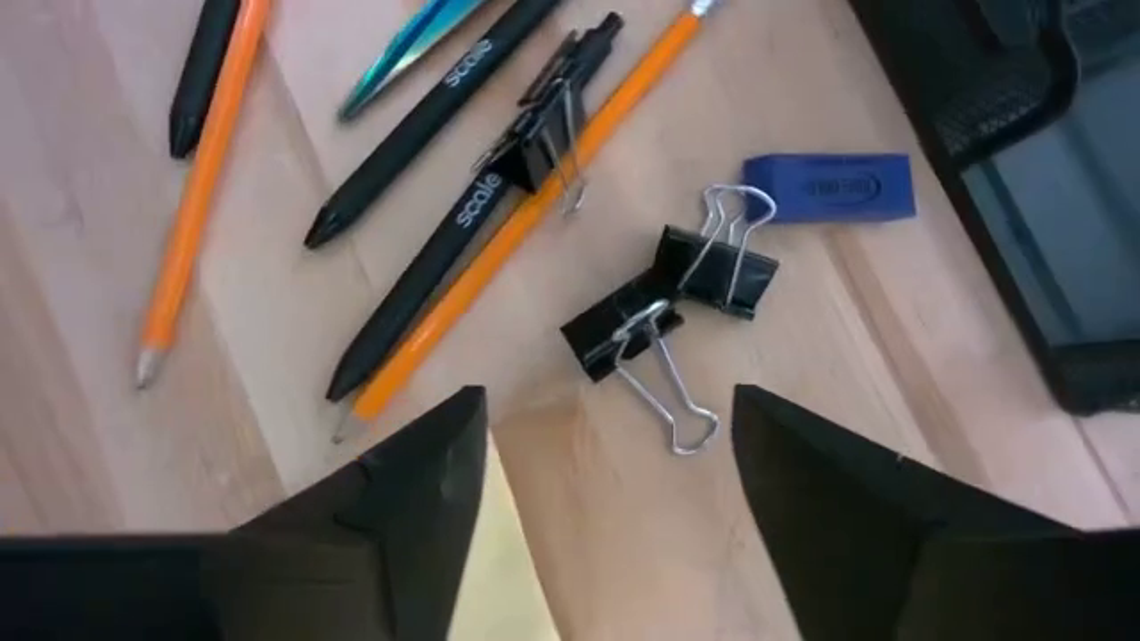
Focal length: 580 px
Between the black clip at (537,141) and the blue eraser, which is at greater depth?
blue eraser

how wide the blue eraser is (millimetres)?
20

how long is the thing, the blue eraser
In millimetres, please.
47

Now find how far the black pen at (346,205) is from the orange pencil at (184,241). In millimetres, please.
50

